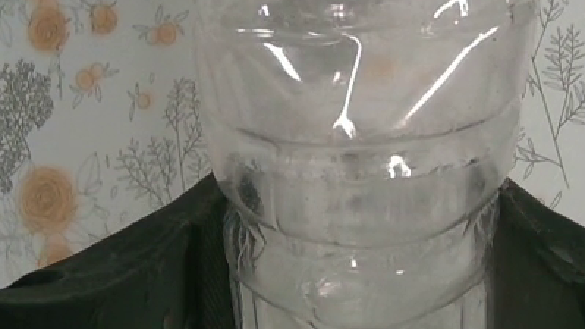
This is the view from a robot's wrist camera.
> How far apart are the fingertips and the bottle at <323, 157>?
Around 6.4 cm
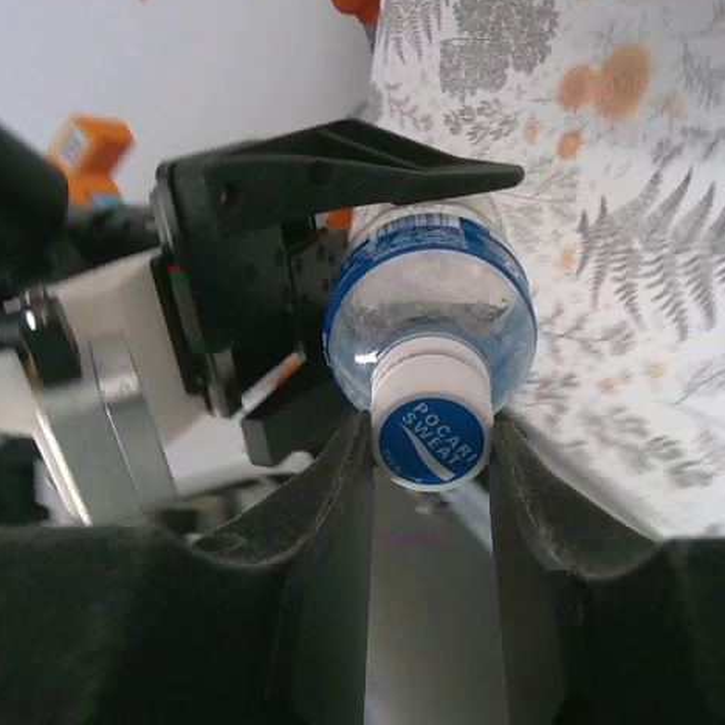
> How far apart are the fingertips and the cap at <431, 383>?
Around 1.8 cm
